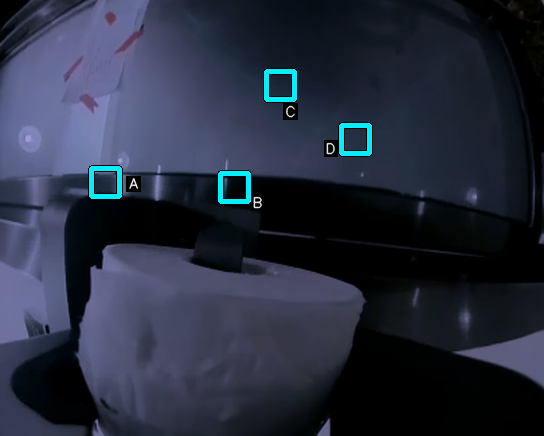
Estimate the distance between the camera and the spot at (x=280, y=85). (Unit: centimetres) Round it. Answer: 37cm
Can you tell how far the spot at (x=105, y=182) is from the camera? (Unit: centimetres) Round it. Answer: 36cm
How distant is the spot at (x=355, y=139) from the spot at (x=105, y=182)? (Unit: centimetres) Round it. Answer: 53cm
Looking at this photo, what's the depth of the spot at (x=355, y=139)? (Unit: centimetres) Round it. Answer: 37cm
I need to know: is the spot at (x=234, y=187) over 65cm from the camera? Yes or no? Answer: no
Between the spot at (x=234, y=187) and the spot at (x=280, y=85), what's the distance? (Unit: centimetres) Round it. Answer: 22cm
